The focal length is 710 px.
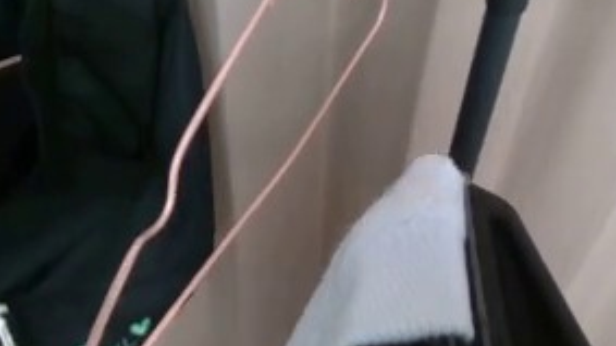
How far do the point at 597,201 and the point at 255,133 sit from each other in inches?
16.00

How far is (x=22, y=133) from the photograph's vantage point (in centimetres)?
61.5

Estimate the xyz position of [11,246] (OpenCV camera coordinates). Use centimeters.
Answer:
(-24.2, 6.3, 61.5)

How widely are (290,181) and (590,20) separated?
1.343 ft

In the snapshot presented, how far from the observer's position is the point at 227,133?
845 millimetres

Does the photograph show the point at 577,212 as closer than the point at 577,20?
No

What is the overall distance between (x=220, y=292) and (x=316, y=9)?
50.7 cm

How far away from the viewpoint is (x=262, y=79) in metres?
0.800

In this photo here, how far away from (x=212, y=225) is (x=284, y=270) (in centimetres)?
31.8

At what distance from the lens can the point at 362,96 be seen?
0.792 meters

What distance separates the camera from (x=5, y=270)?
2.026 ft

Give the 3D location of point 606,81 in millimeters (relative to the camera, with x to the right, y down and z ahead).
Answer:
(304, -94, 706)

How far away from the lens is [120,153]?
0.638 meters

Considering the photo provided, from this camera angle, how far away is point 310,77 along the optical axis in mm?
799

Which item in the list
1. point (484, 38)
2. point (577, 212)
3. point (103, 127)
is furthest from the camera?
point (577, 212)

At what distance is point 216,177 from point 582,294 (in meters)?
0.503

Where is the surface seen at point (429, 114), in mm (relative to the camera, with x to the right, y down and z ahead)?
(130, -61, 756)

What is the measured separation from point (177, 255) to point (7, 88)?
22.1 cm

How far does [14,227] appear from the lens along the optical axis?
61.0 cm

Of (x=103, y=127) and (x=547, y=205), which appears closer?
(x=103, y=127)

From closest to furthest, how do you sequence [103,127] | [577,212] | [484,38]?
[484,38], [103,127], [577,212]

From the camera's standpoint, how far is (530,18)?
0.692m

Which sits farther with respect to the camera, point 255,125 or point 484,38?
point 255,125
